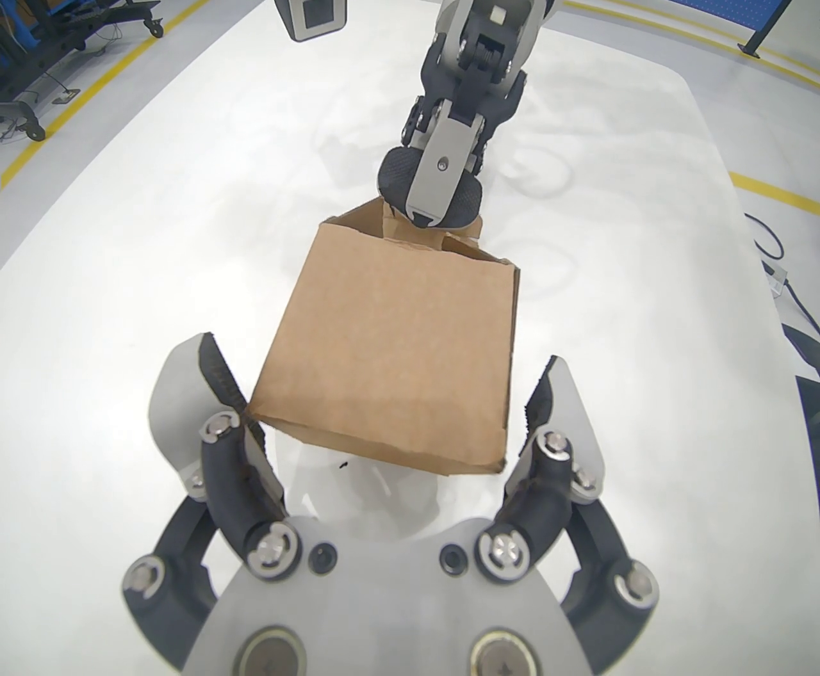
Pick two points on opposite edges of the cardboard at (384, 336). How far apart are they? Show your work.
Physical span ≈ 8.0 cm
Endpoints: (289, 300), (509, 385)
Apparent span = √((509 - 289)² + (385 - 300)²) = 236 px
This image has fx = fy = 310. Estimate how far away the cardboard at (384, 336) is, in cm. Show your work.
Distance from the camera = focal length × physical span / apparent span = 310 × 8.0 / 236 = 10.5 cm
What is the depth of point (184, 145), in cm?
25.6
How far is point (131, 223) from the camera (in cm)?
22.0
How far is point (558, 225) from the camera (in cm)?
24.3
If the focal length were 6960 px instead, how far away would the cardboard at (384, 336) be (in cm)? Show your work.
Distance from the camera = focal length × physical span / apparent span = 6960 × 8.0 / 236 = 235.9 cm
